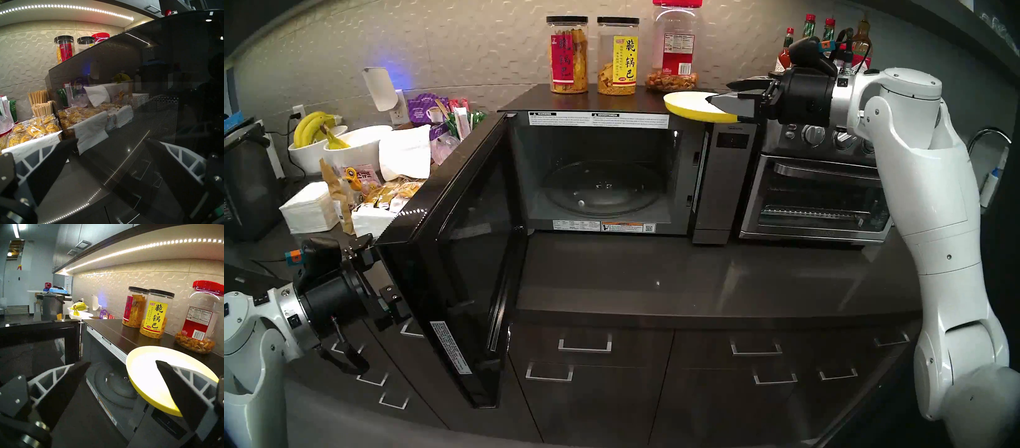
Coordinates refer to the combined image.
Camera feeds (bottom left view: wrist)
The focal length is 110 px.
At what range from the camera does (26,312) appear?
421.0 cm

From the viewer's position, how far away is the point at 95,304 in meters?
1.047

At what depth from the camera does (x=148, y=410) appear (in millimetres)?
178

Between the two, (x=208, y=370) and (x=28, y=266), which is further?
(x=28, y=266)

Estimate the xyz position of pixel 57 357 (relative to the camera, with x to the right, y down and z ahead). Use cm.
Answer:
(-23.7, 9.3, 47.7)

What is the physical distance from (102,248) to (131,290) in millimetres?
212

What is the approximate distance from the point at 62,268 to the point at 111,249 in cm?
85.3

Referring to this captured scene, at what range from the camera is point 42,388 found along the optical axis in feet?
0.218

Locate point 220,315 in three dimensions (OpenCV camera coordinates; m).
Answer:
(0.411, -0.079, 0.332)

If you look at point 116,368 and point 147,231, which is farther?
point 116,368

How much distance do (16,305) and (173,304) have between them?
5313 millimetres

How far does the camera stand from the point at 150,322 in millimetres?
382

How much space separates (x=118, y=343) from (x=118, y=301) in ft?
1.994

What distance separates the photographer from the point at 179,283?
454mm

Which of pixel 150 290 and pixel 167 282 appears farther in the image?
pixel 167 282

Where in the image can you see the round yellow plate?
(148, 372)

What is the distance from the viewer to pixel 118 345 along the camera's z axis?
30.4 cm

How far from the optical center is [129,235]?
27.1 cm
